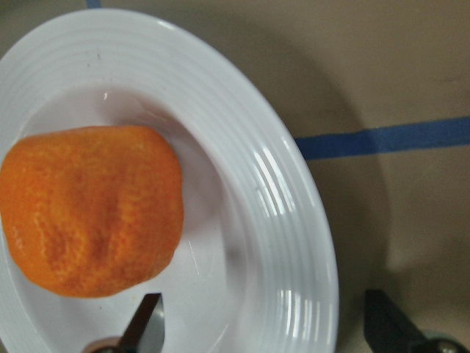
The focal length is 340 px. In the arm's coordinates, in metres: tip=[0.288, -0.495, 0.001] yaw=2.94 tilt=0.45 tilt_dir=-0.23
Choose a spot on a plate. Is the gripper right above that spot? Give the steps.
Plate: pixel (248, 283)
Spot straight below the gripper: (261, 299)
Gap right in the image ≈ -0.003 m
Gap up in the image ≈ 0.011 m
Image right, in the arm's axes = (cos(yaw), sin(yaw)) = (cos(2.94), sin(2.94)) = (-0.980, 0.200)
Image up, in the arm's axes = (-sin(yaw), cos(yaw)) = (-0.200, -0.980)
Move = gap right · image right + gap up · image up = -0.003 · (-0.980, 0.200) + 0.011 · (-0.200, -0.980) = (0.001, -0.011) m
New position = tip + move = (0.288, -0.495) + (0.001, -0.011) = (0.289, -0.506) m
Length of the move = √(0.001² + (-0.011)²) = 0.011 m
Lined up (within 0.02 m)? 0.011 < 0.02, so yes
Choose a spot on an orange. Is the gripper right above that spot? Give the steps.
Orange: pixel (92, 198)
Spot straight below the gripper: (261, 299)
Gap right in the image ≈ -0.038 m
Gap up in the image ≈ 0.056 m
Image right, in the arm's axes = (cos(yaw), sin(yaw)) = (cos(2.94), sin(2.94)) = (-0.980, 0.200)
Image up, in the arm's axes = (-sin(yaw), cos(yaw)) = (-0.200, -0.980)
Move = gap right · image right + gap up · image up = -0.038 · (-0.980, 0.200) + 0.056 · (-0.200, -0.980) = (0.026, -0.062) m
New position = tip + move = (0.288, -0.495) + (0.026, -0.062) = (0.314, -0.557) m
Length of the move = √(0.026² + (-0.062)²) = 0.067 m
Lined up (within 0.02 m)? 0.067 ≥ 0.02, so no
